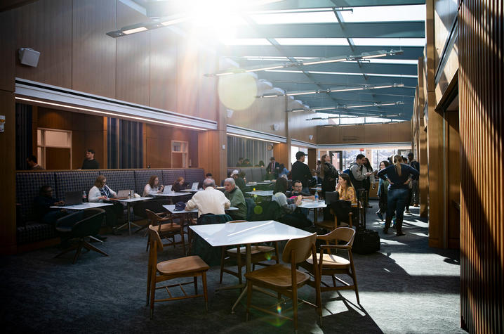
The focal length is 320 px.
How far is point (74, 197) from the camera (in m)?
5.871
